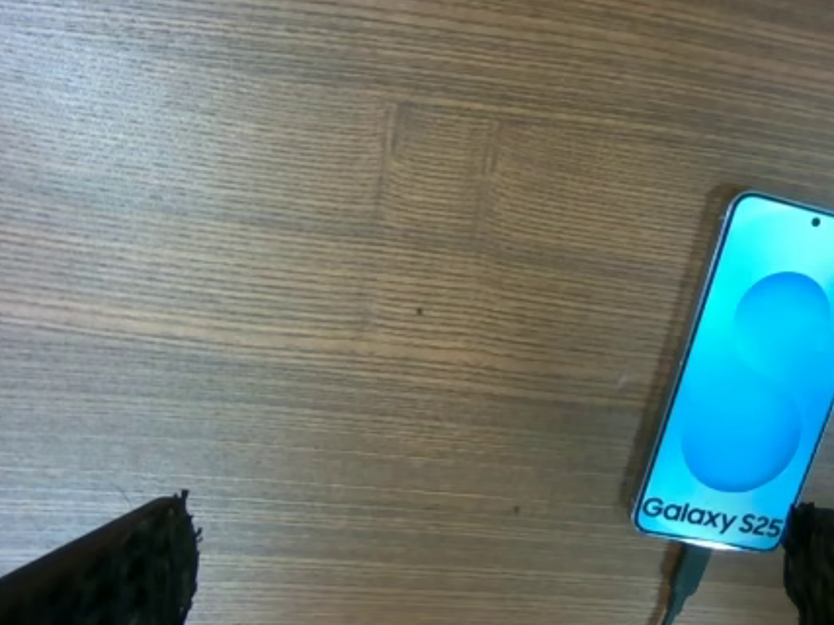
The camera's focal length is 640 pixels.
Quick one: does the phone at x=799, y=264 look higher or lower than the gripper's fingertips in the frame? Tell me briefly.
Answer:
The phone at x=799, y=264 is higher in the frame.
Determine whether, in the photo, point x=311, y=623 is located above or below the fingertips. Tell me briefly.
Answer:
In the photo, point x=311, y=623 is below the fingertips.
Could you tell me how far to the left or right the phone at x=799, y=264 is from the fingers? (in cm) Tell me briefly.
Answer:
About 11.5 cm to the right.
